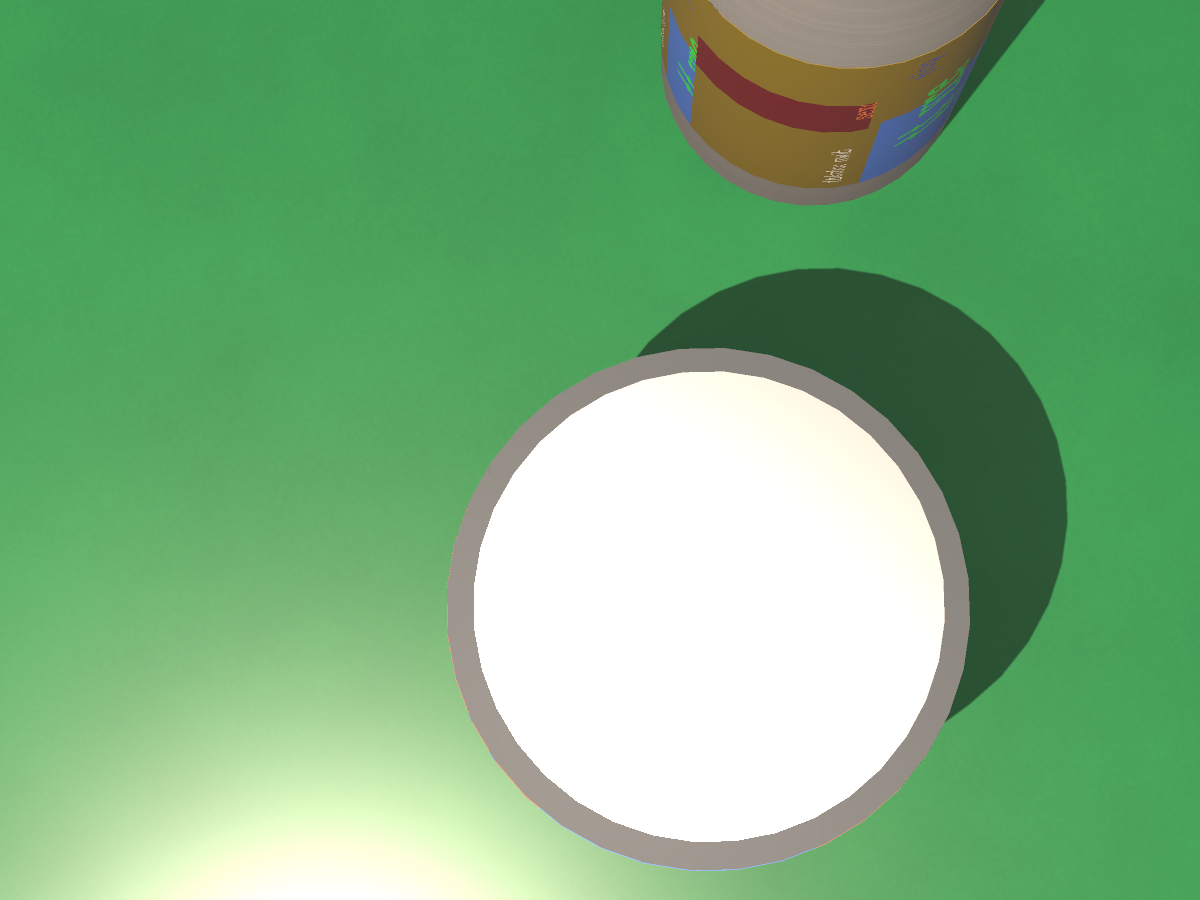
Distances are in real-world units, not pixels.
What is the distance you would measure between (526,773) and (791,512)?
52 millimetres

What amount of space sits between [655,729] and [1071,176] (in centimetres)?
16.9

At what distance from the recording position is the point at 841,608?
399 mm

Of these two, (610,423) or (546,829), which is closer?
(610,423)

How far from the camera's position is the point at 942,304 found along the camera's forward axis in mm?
516

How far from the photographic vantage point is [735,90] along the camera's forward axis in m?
0.456

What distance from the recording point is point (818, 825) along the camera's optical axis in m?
0.396

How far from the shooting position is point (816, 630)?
399 millimetres

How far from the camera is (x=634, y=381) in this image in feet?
1.324

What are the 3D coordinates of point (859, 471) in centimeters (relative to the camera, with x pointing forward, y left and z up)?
(40.1, -3.6, -0.3)

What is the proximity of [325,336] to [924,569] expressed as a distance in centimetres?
15.5

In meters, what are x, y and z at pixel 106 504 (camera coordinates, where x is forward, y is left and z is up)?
(0.512, 0.089, -0.010)

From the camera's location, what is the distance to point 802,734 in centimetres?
39.7

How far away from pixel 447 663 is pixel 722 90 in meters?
0.117

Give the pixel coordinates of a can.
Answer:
(708, 609)

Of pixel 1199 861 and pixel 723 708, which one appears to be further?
pixel 1199 861

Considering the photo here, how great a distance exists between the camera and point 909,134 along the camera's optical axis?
1.572ft
